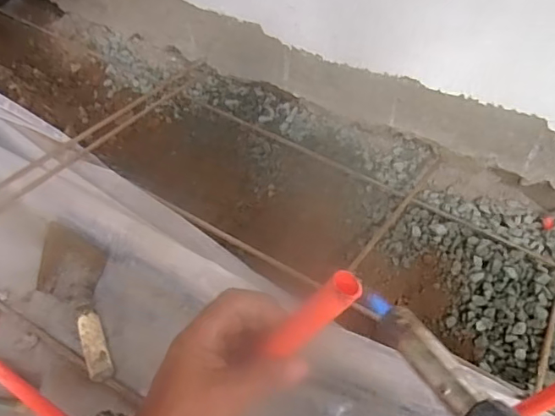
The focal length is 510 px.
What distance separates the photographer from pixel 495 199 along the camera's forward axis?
109.1cm

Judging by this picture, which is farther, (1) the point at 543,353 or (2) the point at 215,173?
(2) the point at 215,173

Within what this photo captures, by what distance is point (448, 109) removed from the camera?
3.505 ft

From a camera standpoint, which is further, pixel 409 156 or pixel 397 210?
pixel 409 156

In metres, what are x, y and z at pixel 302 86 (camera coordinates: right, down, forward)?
(0.061, -0.298, 1.240)

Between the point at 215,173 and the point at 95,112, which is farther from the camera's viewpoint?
the point at 95,112

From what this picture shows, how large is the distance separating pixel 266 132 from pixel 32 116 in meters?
0.512

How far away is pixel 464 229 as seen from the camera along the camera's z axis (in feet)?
3.152

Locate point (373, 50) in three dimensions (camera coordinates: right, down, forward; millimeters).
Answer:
(206, -338, 1081)

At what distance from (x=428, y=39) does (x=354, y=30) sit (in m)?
0.164

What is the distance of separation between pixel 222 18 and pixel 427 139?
0.586 metres

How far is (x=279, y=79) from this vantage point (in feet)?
4.152

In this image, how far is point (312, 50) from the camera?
116.5 cm

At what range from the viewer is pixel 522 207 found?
1087 mm

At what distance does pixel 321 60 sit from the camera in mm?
1165

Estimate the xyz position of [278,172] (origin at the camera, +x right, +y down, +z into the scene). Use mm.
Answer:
(3, -79, 1106)

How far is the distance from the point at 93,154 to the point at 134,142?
135mm

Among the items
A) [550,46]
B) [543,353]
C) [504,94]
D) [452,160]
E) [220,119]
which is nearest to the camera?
[543,353]

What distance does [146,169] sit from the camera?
3.780 ft

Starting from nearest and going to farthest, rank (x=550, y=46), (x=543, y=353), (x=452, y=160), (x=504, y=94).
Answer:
(x=543, y=353) < (x=550, y=46) < (x=504, y=94) < (x=452, y=160)

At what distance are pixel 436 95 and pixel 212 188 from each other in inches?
20.38

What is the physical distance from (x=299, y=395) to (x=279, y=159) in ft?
1.759

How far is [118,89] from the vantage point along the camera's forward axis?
53.32 inches
